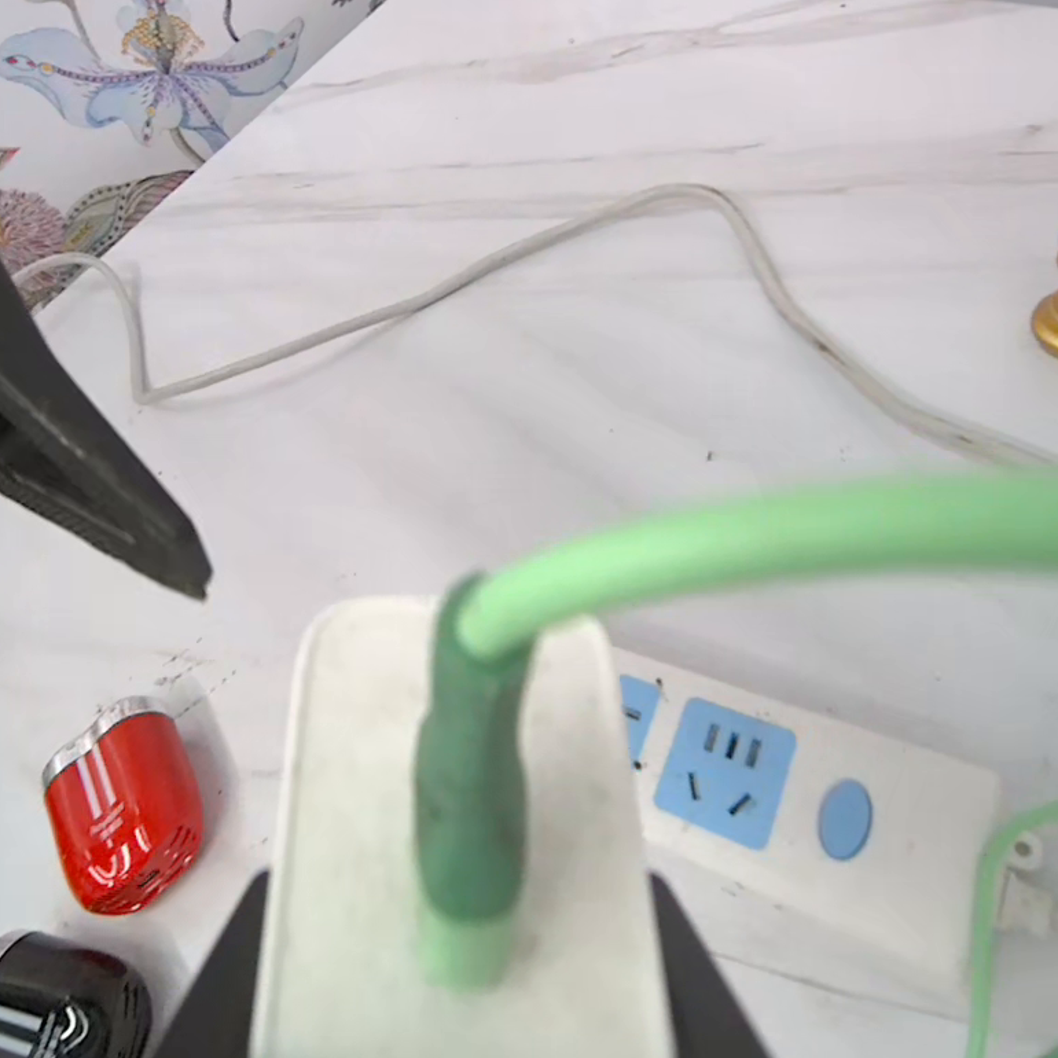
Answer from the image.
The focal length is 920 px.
Q: The blue socket at (x=734, y=781) less wide than 2 centimeters?
(1) Yes
(2) No
A: (2)
Q: How far from the blue socket at (x=734, y=781) is the power strip at (x=910, y=882)?
(1) 5 centimeters
(2) 3 centimeters
(3) 8 centimeters
A: (1)
Q: In this picture, how far from the camera is the power strip at (x=910, y=882)?
(1) 9 centimeters
(2) 15 centimeters
(3) 24 centimeters
A: (3)
